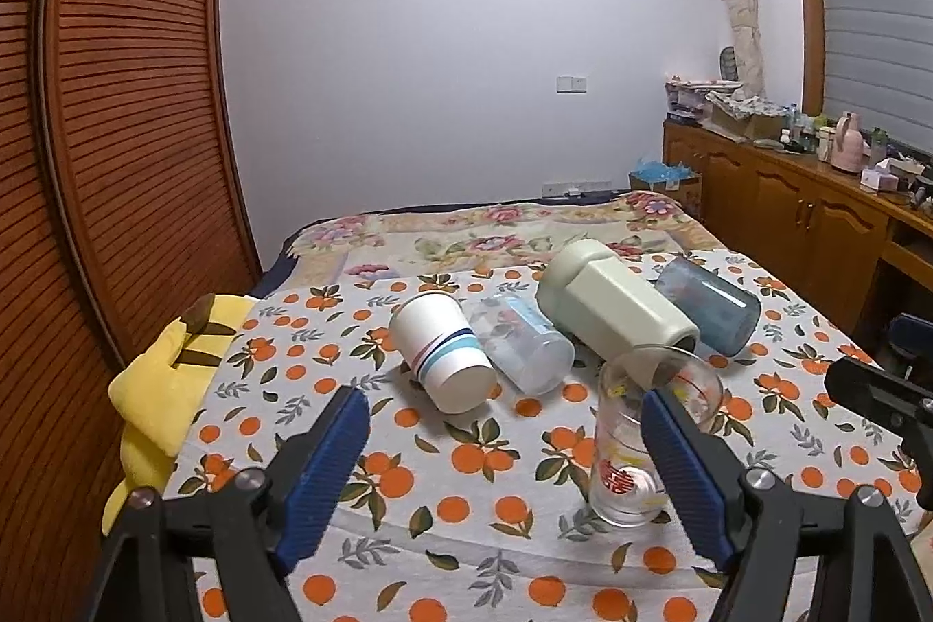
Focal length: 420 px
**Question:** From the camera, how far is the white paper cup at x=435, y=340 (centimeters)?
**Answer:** about 31.3 cm

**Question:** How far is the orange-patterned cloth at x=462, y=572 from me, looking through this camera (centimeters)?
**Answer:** about 20.0 cm

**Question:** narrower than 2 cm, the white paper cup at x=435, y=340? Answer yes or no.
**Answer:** no

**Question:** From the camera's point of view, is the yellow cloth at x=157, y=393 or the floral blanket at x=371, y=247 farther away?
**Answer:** the floral blanket

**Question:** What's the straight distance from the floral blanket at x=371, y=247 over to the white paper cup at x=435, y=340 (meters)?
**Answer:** about 0.991 m

